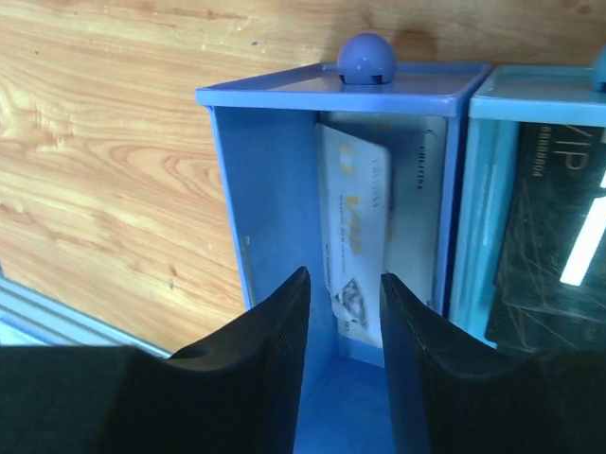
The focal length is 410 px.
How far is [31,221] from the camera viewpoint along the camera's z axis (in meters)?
0.35

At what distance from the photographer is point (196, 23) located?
199 mm

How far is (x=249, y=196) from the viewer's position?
5.84 inches

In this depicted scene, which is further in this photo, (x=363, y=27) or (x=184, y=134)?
(x=184, y=134)

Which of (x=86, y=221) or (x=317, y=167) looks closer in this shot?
(x=317, y=167)

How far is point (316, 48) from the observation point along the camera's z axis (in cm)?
17.6

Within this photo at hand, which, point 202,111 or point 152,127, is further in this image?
point 152,127

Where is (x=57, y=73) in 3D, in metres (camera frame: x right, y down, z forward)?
(-0.146, -0.092, 0.260)

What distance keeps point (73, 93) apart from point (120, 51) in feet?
0.18

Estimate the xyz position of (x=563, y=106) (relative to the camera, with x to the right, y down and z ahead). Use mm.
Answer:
(52, -24, 77)

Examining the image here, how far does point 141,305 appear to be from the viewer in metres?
0.33

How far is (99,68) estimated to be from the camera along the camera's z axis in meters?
0.24

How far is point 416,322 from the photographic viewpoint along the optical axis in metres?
0.10

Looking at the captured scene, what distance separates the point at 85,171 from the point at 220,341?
0.25 m

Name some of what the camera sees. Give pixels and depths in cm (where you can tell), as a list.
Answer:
- tray [345,87]
- black card [562,236]: 14.1 cm
- white card [354,218]: 18.1 cm

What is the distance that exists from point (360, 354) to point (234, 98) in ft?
0.56

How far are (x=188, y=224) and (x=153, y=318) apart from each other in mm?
110

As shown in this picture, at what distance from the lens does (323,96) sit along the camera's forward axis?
4.06 inches
